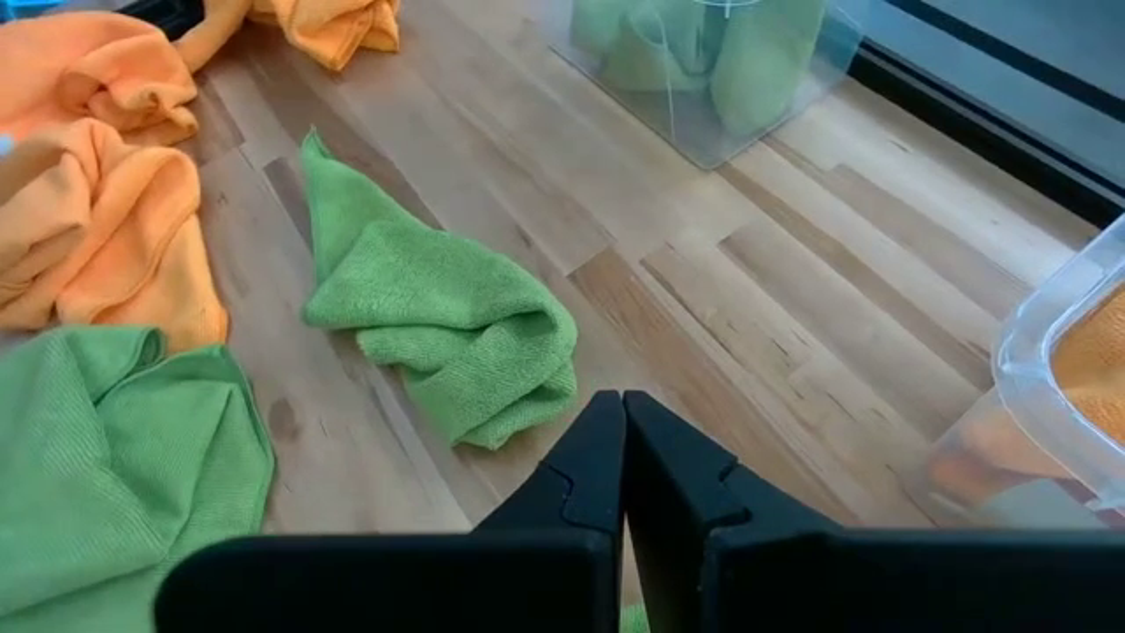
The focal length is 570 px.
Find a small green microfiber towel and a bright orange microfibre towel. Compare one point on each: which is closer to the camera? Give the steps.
Small green microfiber towel: pixel (450, 313), depth ≈ 33.7 cm
Bright orange microfibre towel: pixel (102, 255), depth ≈ 41.8 cm
Compare the depths: 33.7 < 41.8
Closer to the camera: small green microfiber towel
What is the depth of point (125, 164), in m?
0.42
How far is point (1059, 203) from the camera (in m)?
0.36
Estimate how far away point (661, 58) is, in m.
0.36
